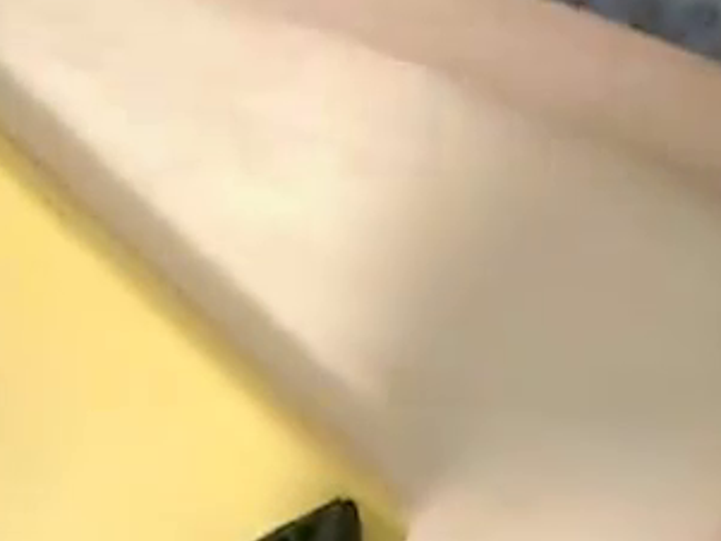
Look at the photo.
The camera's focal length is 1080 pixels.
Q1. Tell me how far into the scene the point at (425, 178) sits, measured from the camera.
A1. 0.126 metres

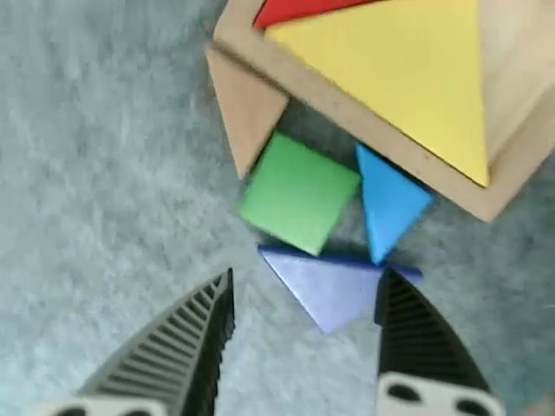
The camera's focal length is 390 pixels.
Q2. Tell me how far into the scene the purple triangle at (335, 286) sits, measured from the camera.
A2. 0.159 metres

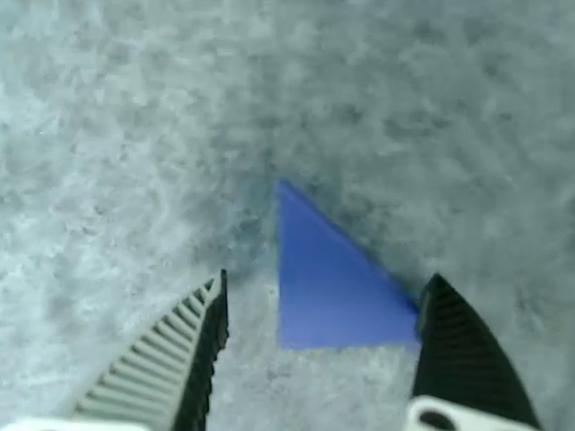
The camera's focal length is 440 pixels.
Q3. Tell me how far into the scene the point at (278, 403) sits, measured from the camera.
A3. 0.141 metres

